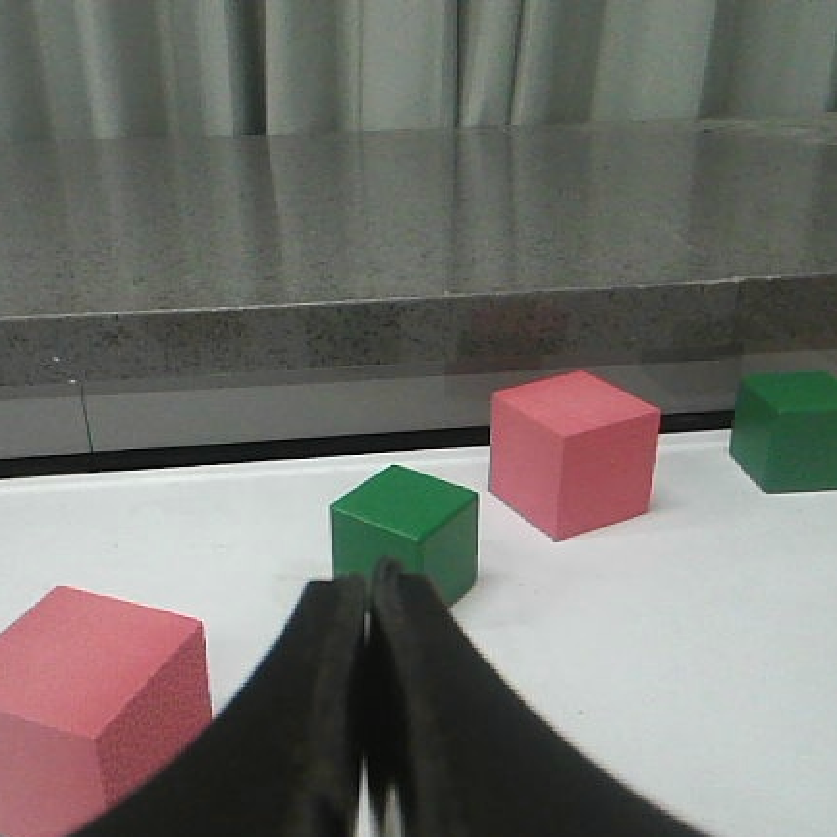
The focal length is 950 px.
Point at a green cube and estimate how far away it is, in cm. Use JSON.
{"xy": [799, 423], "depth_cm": 48.3}
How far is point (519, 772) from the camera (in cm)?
7.0
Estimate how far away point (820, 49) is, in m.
1.014
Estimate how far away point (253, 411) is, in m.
0.540
